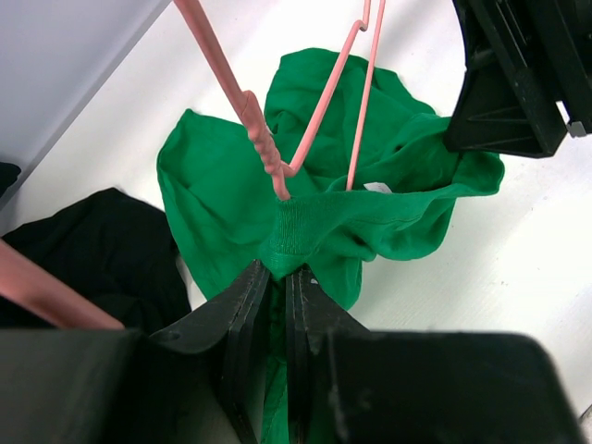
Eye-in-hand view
what depth is the spot at (163, 152) at -> 45.9 centimetres
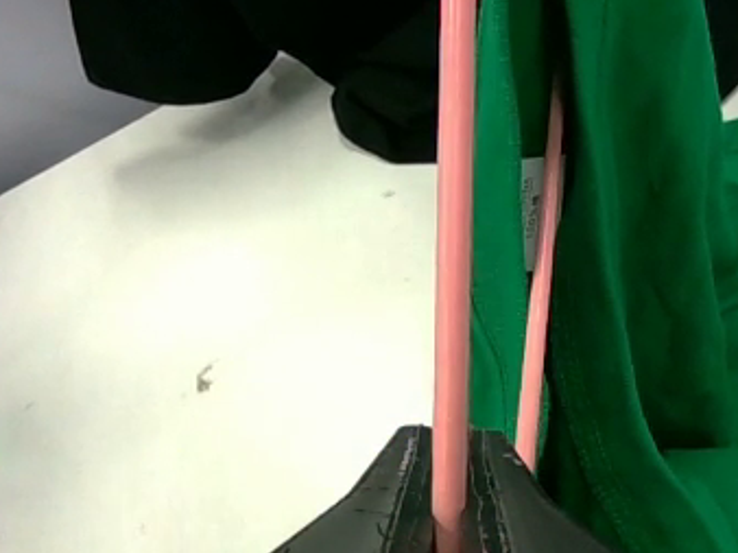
what depth is the spot at (381, 90) at -> 56.7 centimetres
